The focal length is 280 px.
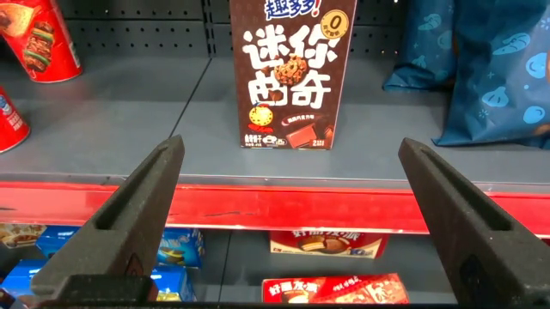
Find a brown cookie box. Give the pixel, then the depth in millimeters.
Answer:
(290, 73), 246 millimeters

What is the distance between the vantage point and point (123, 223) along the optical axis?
78 millimetres

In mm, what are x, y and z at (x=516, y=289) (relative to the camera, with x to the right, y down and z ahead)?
(55, 31, 63)

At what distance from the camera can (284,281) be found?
0.503 metres

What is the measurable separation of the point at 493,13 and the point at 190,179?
0.324m

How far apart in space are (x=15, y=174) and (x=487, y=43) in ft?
1.498

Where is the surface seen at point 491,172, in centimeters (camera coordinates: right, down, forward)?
(20.4, 1.8, 26.0)

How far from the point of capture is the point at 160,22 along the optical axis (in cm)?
44.9

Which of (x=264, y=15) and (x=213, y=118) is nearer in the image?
(x=264, y=15)

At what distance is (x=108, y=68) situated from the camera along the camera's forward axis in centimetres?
44.0

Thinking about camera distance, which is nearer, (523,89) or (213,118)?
(523,89)

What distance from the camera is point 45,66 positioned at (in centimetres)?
38.4

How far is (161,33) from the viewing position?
45.9cm

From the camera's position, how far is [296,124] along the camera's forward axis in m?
0.280

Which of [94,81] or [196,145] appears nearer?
[196,145]

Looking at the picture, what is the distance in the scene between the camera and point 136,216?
8.0 cm

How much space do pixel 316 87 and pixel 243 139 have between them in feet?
0.295

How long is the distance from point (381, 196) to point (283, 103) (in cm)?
12.2
